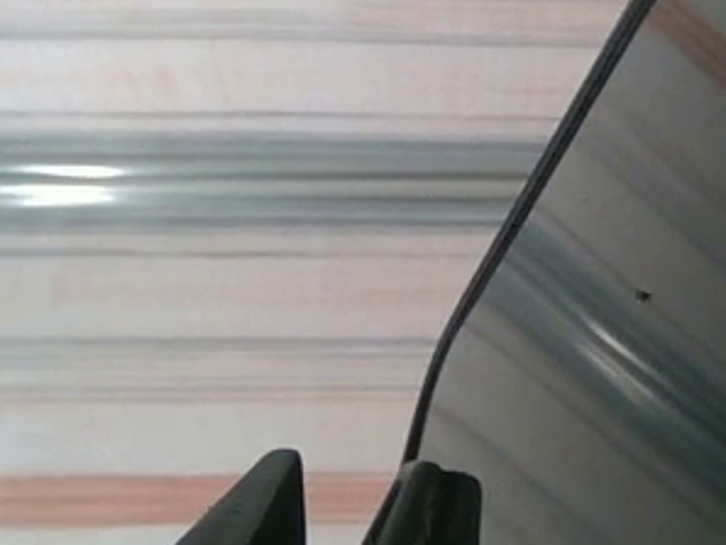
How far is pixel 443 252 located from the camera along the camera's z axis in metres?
0.779

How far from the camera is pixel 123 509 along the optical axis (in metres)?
0.705

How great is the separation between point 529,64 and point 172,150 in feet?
0.981

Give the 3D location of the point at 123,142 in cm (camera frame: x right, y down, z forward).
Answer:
(-19.1, -10.5, 79.1)

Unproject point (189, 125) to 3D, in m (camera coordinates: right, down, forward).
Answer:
(-0.136, -0.117, 0.773)

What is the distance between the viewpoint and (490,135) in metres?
0.773

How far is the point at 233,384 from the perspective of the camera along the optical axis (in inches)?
29.12

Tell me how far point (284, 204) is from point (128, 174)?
0.129 meters

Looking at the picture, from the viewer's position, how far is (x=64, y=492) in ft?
2.338

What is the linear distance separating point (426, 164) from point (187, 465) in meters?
0.294

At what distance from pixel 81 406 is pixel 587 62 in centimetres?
44.9

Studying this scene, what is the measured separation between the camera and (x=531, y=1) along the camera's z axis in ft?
2.083

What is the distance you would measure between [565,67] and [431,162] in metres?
0.146

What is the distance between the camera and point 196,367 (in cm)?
74.7

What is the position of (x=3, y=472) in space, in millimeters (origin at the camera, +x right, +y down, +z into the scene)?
(-250, 139, 721)

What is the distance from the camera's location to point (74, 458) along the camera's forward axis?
72.3cm

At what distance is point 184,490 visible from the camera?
707 millimetres

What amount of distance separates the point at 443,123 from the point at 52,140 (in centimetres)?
31.4
